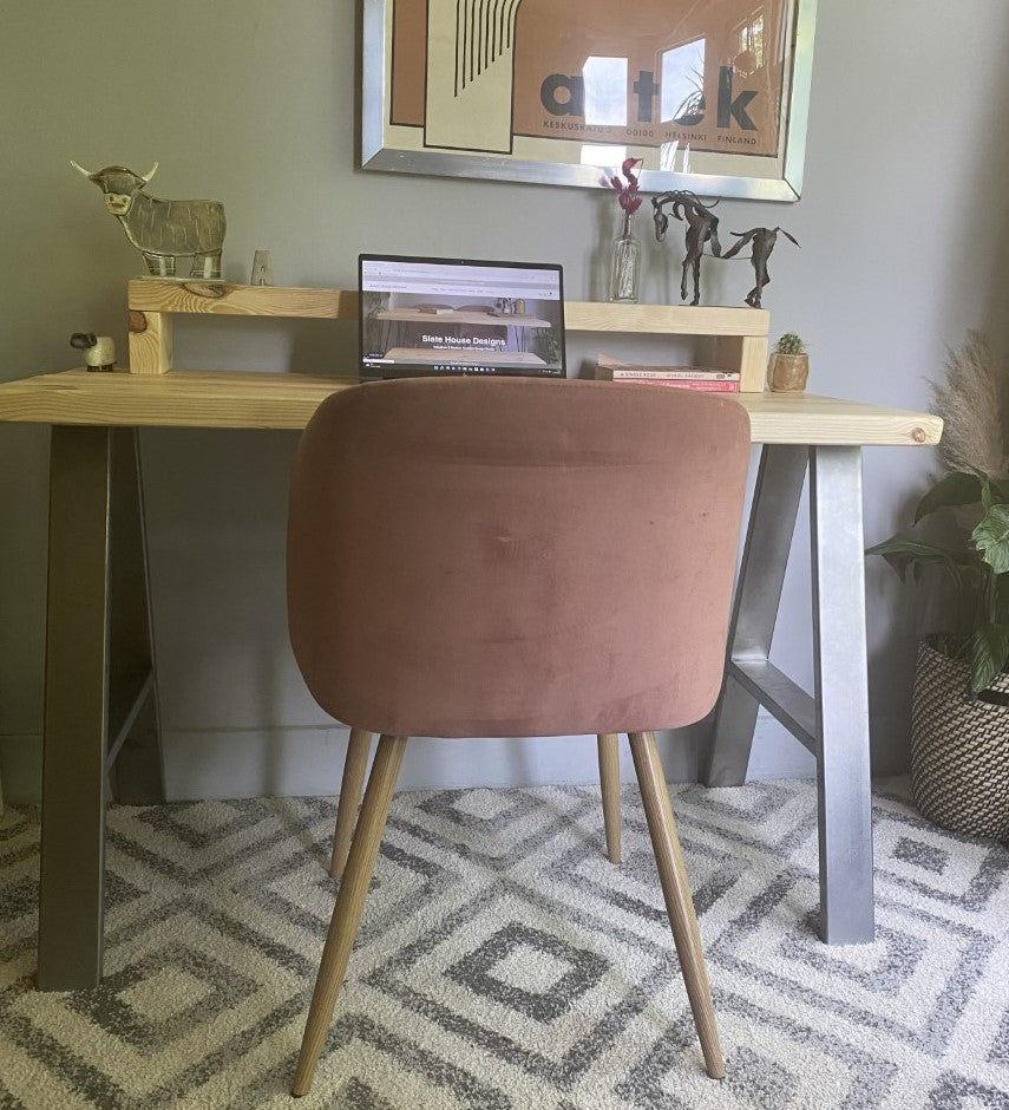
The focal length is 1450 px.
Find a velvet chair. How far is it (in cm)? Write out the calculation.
Location: (512, 591)
Opposite edges: (300, 1092), (554, 384)
Size in pixels = √((554 - 300)² + (1092 - 384)²) = 752 px
Physical size ≈ 86.2 cm
Depth = focal length · physical size / size in pixels = 1450 · 86.2 / 752 = 166.2 cm
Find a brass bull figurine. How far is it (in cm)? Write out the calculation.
Location: (163, 223)
Opposite edges: (71, 162), (220, 263)
Size in pixels = √((220 - 71)² + (263 - 162)²) = 180 px
Physical size ≈ 26.1 cm
Depth = focal length · physical size / size in pixels = 1450 · 26.1 / 180 = 210.2 cm
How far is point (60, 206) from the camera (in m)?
2.16
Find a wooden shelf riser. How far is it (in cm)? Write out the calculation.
Location: (341, 304)
Opposite edges: (129, 304), (766, 332)
Size in pixels = √((766 - 129)² + (332 - 304)²) = 638 px
Physical size ≈ 93.9 cm
Depth = focal length · physical size / size in pixels = 1450 · 93.9 / 638 = 213.4 cm
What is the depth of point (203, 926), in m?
2.04
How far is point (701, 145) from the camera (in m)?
2.29
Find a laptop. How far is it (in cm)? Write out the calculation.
Location: (459, 318)
Opposite edges: (358, 311), (563, 322)
Size in pixels = √((563 - 358)² + (322 - 311)²) = 205 px
Physical size ≈ 30.3 cm
Depth = focal length · physical size / size in pixels = 1450 · 30.3 / 205 = 214.3 cm
